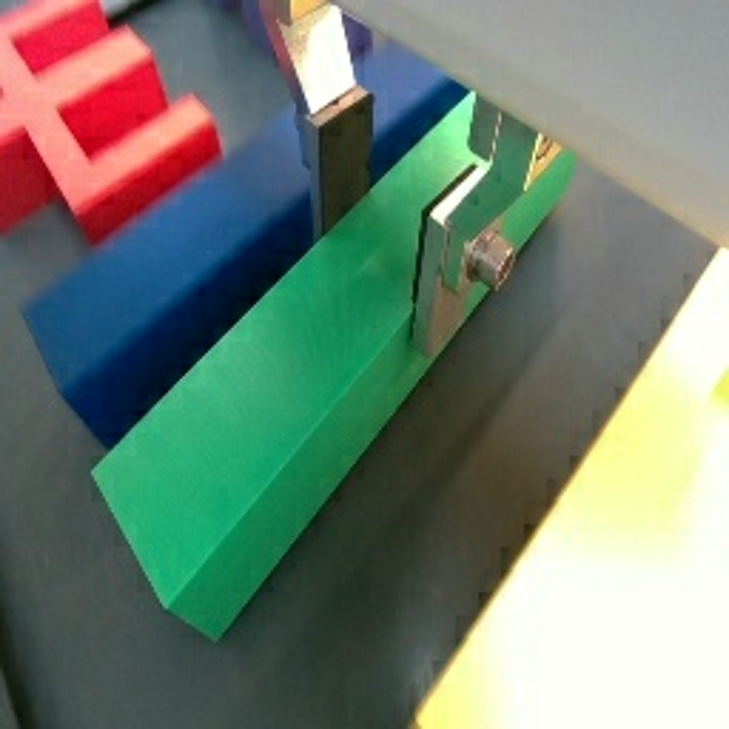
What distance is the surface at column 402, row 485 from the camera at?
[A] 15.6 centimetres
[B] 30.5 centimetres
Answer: A
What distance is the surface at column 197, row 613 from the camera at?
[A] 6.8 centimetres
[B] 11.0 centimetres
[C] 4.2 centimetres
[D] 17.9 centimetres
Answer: B
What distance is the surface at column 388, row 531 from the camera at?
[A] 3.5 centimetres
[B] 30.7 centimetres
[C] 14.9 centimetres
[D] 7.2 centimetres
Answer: C
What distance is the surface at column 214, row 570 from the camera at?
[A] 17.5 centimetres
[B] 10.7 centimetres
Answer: B
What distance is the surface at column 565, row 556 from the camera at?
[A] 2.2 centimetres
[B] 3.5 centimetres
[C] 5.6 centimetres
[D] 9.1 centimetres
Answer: D
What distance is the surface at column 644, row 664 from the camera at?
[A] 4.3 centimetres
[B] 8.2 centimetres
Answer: B
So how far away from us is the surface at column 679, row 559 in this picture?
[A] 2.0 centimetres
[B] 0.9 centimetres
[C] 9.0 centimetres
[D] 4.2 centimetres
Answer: C
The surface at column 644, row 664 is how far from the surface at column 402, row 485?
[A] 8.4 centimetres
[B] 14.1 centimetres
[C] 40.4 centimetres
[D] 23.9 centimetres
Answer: A
